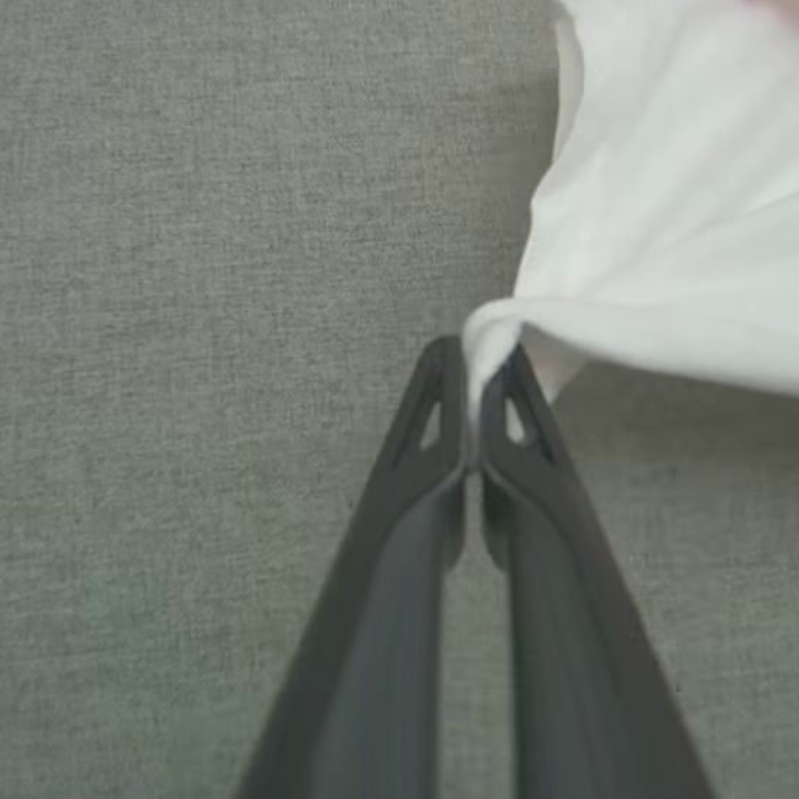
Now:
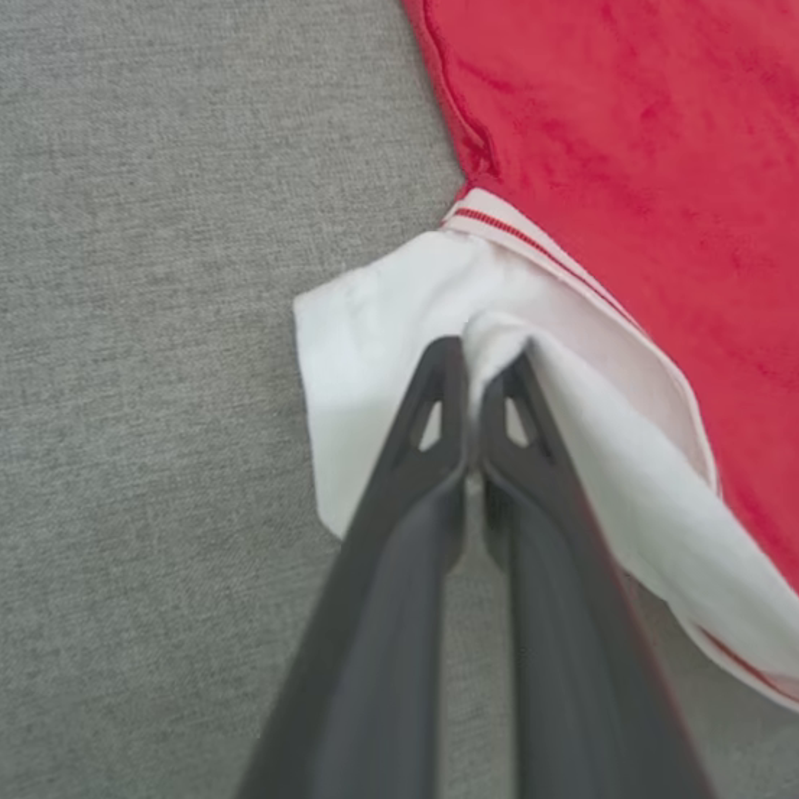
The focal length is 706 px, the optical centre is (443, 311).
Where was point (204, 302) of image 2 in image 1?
[501, 119]
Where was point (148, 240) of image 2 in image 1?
[452, 63]
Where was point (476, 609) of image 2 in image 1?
[766, 447]
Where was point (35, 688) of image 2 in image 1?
[327, 439]
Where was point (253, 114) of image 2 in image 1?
out of view
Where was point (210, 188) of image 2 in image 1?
[508, 27]
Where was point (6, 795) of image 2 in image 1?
[289, 539]
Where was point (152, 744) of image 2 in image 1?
hidden
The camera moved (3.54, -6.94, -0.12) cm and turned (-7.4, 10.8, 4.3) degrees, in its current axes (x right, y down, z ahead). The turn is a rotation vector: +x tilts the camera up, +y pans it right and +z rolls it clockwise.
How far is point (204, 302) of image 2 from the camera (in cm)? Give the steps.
In image 1: (501, 119)
Lens distortion: small
With the camera's turn undone = (501, 119) rotated by (7.4, -10.8, -4.3) degrees = (348, 17)
Parallax in y = 17 − 302 = -285 px
Pixels from centre = 17 − 311 = -294 px
Depth = (focal length × move down − pixels from centre × move ahead) ÷ parallax = (706 × (-6.94) − (-294) × (-0.12)) ÷ (-285) = (-4899.64 − 35.28) ÷ (-285) = -4934.92 ÷ (-285) = 17.3 cm
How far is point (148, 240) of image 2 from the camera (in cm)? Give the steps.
In image 1: (452, 63)
Lens distortion: small
With the camera's turn undone = (452, 63) rotated by (7.4, -10.8, -4.3) degrees = (290, -46)
Parallax in y = -46 − 240 = -286 px
Pixels from centre = -46 − 311 = -357 px
Depth = (focal length × move down − pixels from centre × move ahead) ÷ parallax = (706 × (-6.94) − (-357) × (-0.12)) ÷ (-286) = (-4899.64 − 42.84) ÷ (-286) = -4942.48 ÷ (-286) = 17.3 cm
